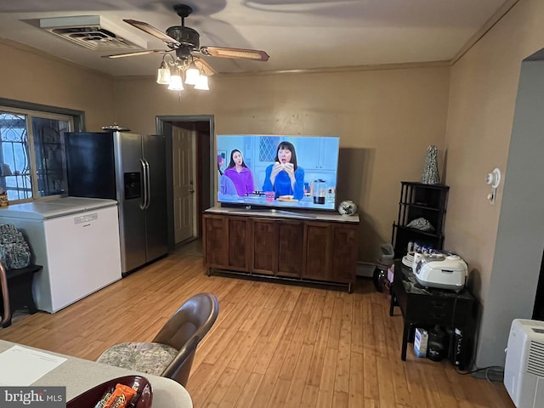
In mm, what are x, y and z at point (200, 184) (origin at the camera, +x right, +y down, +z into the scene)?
(-1306, -348, 5703)

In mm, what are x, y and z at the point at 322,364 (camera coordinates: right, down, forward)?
(390, 1235, 2416)

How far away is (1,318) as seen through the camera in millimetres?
2074

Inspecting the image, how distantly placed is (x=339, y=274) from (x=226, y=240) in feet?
4.66

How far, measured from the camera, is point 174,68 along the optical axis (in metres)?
2.51

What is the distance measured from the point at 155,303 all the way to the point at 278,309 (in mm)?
1287

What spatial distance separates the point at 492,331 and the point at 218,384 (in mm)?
1982

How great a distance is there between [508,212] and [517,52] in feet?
3.41

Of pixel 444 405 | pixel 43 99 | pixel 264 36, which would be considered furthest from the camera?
pixel 43 99

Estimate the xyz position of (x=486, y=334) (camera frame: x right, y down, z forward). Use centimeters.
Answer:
(154, 94, 225)

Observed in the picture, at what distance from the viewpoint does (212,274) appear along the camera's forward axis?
4.13 meters

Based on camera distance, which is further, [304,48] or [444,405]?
[304,48]

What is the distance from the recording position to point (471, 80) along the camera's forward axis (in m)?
2.89

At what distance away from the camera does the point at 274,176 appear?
390cm

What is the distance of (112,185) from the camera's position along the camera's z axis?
378 cm

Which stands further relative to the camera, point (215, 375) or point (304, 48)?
point (304, 48)

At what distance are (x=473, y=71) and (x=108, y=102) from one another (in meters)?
4.64

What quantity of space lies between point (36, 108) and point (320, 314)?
391 cm

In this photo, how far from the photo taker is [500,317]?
2219 millimetres

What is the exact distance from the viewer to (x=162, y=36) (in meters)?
2.12

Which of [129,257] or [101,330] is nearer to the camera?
[101,330]

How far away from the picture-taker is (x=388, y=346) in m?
2.66

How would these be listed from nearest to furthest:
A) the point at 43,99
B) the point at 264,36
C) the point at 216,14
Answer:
the point at 216,14
the point at 264,36
the point at 43,99
